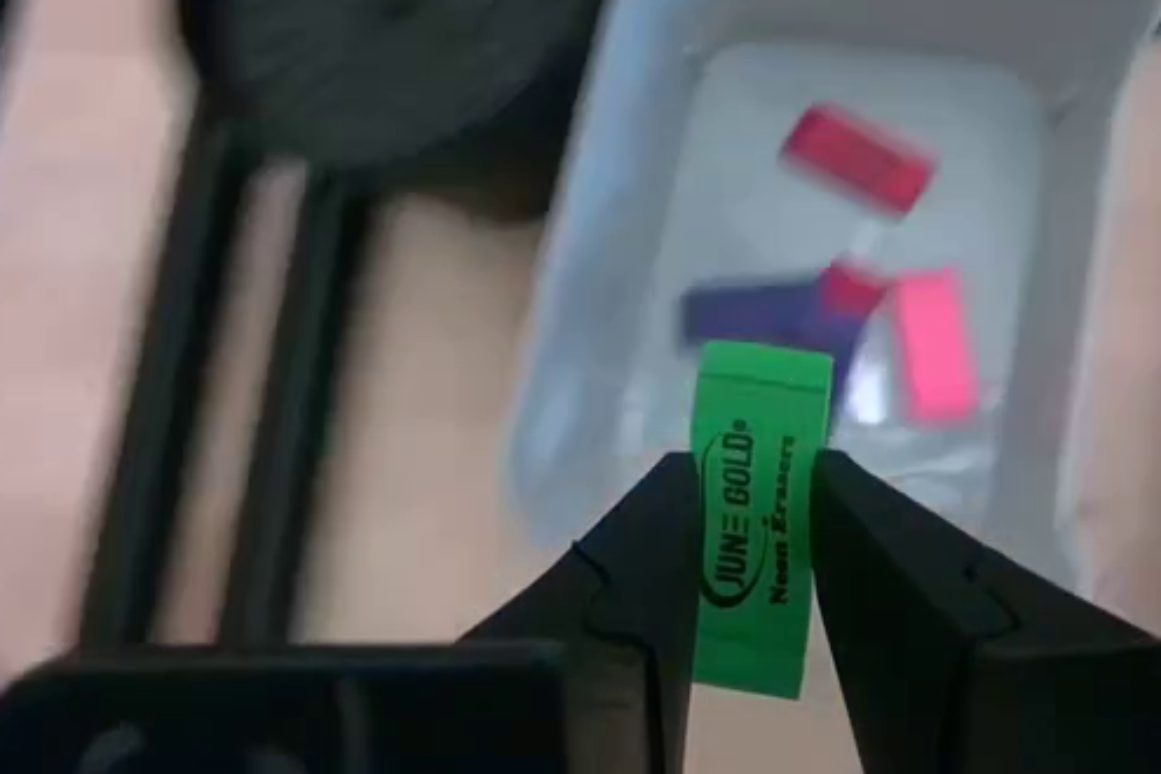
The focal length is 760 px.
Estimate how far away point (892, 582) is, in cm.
7.3
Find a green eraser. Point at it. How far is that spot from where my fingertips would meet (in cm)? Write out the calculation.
Where the fingertips would meet: pixel (756, 491), depth ~ 11.0 cm
Green eraser: pixel (761, 493), depth ~ 10.8 cm
Ahead = object depth - fingertip depth = 10.8 - 11.0 = -0.2 cm
Right of the fingertips ~ 0.1 cm
Down from the fingertips ~ 0.0 cm
Straight-line distance = sqrt(ahead**2 + right**2 + down**2) = sqrt((-0.2)**2 + 0.1**2 + 0.0**2) = 0.2 cm
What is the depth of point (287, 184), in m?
0.292
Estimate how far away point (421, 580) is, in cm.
26.5
